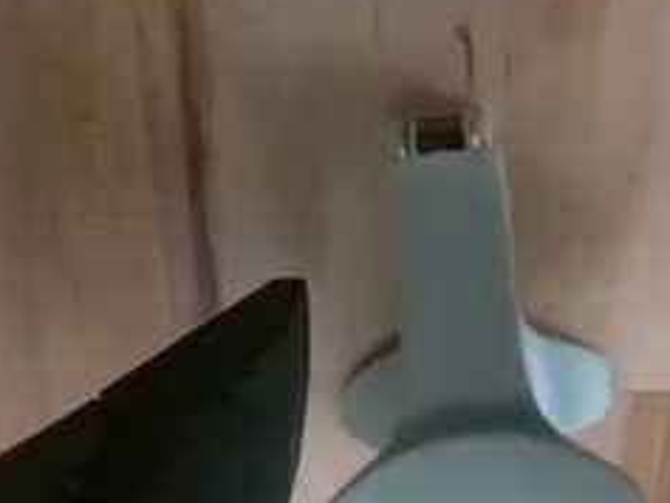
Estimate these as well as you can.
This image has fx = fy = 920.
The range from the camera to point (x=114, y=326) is 13 cm.
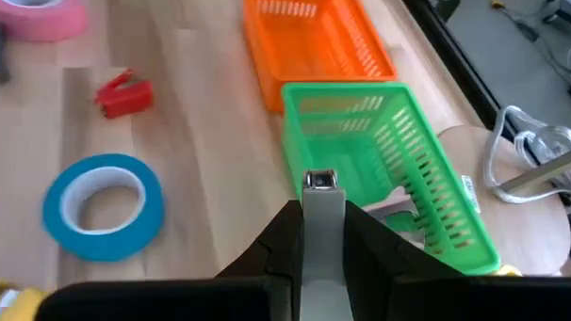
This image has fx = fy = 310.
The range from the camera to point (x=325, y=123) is 26 cm.
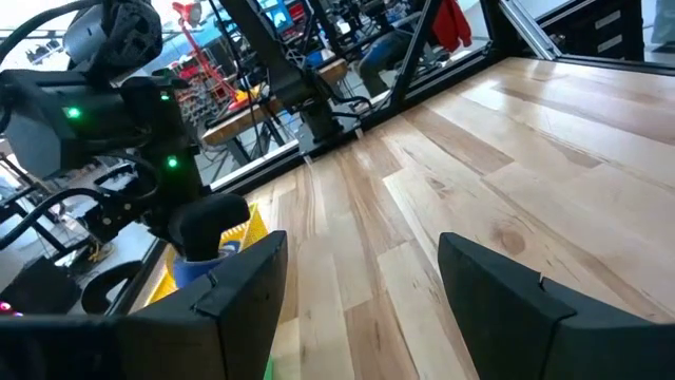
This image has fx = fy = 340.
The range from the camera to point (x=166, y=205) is 31 cm.
